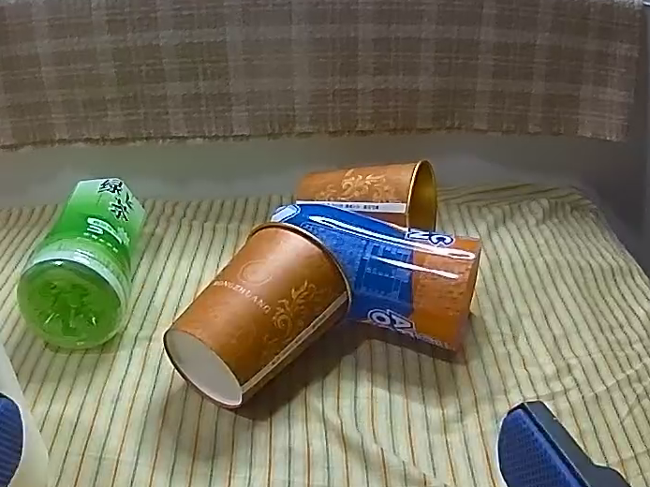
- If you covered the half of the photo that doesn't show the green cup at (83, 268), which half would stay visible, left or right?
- left
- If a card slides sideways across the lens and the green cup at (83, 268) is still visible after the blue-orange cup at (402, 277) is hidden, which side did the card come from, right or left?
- right
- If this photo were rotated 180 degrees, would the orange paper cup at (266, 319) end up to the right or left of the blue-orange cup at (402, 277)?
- right
